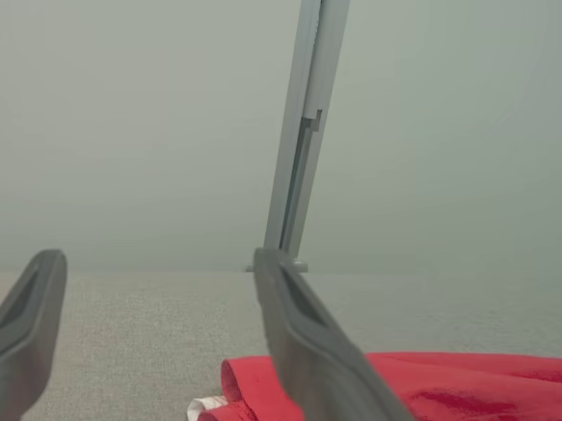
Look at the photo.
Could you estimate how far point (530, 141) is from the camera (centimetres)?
91.6 centimetres
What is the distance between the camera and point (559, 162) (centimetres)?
95.3 centimetres
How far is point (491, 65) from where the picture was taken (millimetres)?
835 millimetres
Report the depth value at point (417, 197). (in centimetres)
89.7 centimetres
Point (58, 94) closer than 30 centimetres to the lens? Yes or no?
no
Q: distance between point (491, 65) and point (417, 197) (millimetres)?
237 millimetres
